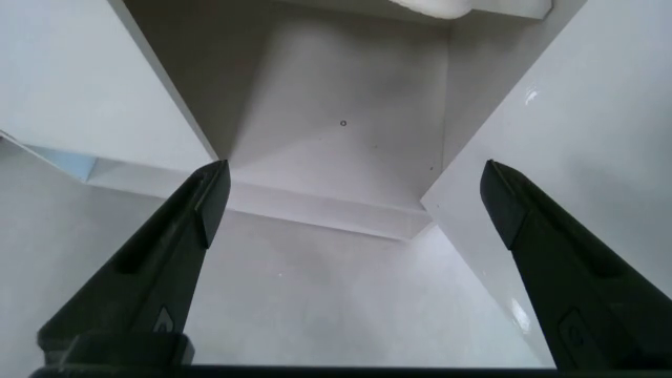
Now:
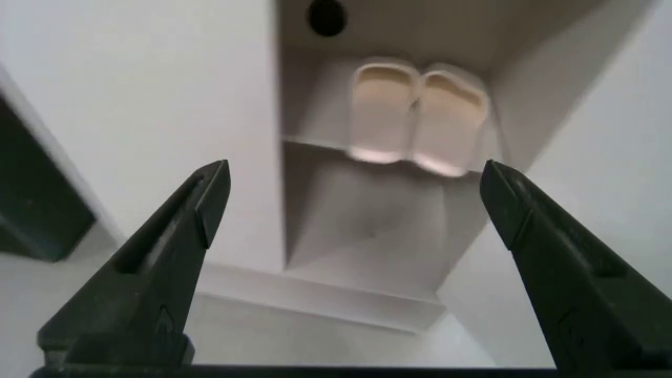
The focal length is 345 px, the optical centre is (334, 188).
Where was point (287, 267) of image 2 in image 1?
hidden
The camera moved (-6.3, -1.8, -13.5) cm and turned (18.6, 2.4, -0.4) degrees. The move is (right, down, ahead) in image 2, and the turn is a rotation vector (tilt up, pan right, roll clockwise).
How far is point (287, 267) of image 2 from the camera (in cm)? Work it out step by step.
In image 1: hidden, so can't triangulate
Depth by eye ≈ 48.3 cm
